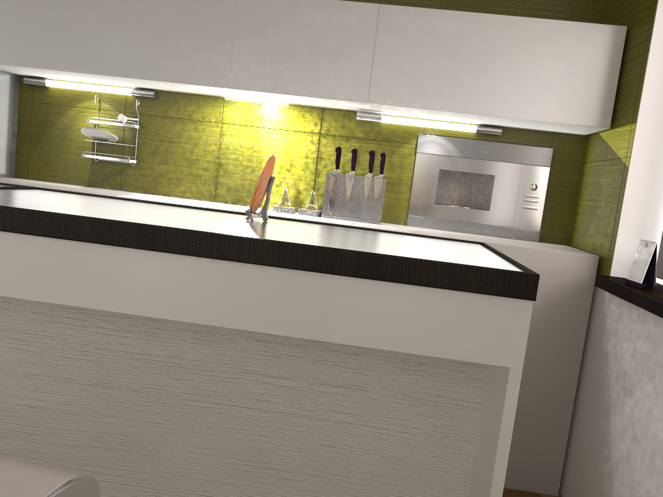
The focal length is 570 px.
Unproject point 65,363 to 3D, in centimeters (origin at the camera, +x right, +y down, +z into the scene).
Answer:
(-68, 29, 147)

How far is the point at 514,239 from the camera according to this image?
9.49ft

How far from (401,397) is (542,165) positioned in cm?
186

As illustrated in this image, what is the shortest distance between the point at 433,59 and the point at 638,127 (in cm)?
88

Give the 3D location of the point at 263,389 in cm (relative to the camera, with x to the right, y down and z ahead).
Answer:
(-17, 35, 143)

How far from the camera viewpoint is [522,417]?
2532 mm

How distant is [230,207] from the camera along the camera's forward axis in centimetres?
277

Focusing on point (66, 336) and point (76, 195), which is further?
point (76, 195)

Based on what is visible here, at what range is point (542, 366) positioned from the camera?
250 centimetres

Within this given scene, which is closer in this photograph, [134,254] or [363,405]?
[134,254]

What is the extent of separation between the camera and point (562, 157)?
2.84 m

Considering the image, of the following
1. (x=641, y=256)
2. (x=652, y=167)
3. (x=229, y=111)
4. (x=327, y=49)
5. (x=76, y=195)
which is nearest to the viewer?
(x=76, y=195)

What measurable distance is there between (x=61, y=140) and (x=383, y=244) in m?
2.37

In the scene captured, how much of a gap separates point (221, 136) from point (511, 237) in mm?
1575

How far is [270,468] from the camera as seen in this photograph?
1.45 metres

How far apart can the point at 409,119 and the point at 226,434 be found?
75.3 inches

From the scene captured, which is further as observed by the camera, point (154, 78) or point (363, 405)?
point (154, 78)

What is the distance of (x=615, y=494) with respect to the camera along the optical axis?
6.72 ft

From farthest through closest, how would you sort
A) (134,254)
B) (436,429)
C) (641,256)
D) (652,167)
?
1. (652,167)
2. (641,256)
3. (436,429)
4. (134,254)

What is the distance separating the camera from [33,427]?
4.92ft

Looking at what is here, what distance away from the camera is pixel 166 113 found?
3.01m

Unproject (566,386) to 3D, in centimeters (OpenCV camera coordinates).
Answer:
(102, 60, 250)

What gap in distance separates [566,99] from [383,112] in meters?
0.84
